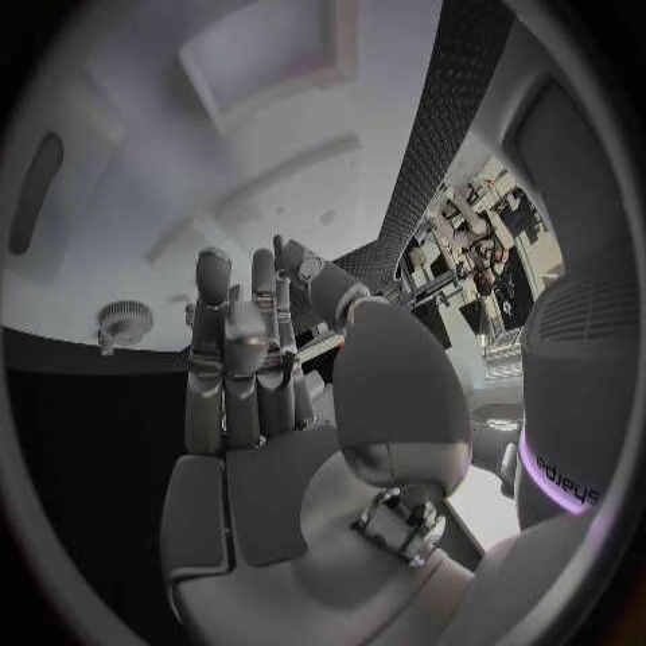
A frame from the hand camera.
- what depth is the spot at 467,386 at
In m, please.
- 2.819 meters
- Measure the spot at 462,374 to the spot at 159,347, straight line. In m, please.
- 4.121 meters
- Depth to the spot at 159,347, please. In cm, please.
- 21.9 centimeters
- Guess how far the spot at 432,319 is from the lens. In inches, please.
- 47.4 inches
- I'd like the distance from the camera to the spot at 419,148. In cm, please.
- 12.7 centimeters
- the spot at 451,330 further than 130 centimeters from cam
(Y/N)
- Y
